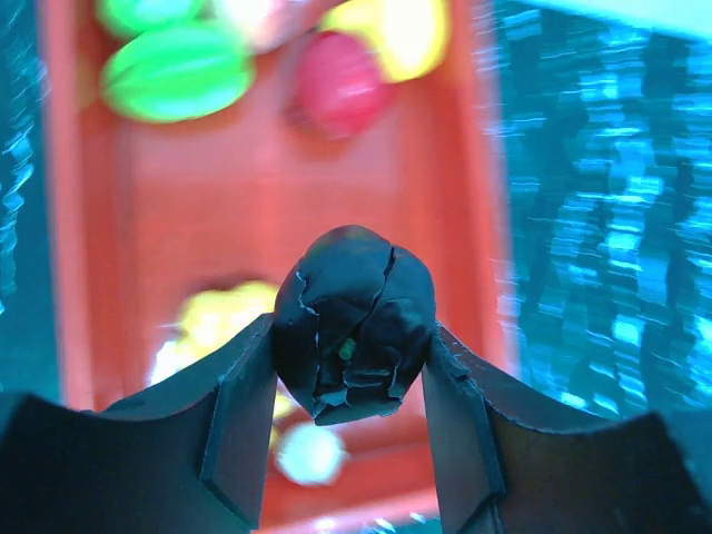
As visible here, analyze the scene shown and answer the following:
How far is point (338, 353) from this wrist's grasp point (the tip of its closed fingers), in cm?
3.4

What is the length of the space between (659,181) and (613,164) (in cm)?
6.5

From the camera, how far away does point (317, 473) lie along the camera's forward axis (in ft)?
1.024

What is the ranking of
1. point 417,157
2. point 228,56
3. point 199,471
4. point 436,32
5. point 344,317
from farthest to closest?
point 417,157 > point 436,32 > point 228,56 > point 344,317 > point 199,471

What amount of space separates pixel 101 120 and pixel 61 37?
0.057m

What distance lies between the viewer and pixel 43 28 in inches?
12.47

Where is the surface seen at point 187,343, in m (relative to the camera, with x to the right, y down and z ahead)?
(-0.122, 0.052, 0.309)

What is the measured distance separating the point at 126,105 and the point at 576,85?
0.428m

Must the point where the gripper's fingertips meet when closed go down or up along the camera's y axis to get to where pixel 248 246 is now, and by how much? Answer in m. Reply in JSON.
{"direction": "up", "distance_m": 0.039}

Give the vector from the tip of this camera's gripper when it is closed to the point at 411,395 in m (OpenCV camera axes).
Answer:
(0.048, 0.089, 0.229)

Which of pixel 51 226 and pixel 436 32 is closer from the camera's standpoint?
pixel 51 226

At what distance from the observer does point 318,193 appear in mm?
365

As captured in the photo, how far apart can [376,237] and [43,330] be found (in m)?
0.299

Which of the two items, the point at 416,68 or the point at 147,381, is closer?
the point at 147,381

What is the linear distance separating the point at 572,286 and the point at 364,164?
0.246 m

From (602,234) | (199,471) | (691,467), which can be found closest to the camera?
(691,467)

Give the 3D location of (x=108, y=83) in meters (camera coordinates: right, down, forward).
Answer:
(-0.178, -0.134, 0.306)

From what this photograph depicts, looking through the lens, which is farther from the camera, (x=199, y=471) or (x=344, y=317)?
(x=344, y=317)

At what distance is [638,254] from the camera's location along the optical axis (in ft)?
1.520

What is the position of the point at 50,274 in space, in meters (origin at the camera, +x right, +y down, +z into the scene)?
(-0.222, 0.002, 0.311)

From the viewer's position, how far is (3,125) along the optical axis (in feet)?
1.009

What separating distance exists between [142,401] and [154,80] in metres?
0.296

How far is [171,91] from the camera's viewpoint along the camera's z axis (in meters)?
0.306

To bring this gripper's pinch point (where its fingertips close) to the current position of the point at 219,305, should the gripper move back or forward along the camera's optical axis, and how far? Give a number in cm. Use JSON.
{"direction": "forward", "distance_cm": 16.5}

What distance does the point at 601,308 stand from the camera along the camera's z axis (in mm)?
446

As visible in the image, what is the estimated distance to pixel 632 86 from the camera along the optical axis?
0.472 metres

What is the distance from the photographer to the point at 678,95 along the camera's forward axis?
0.490 meters
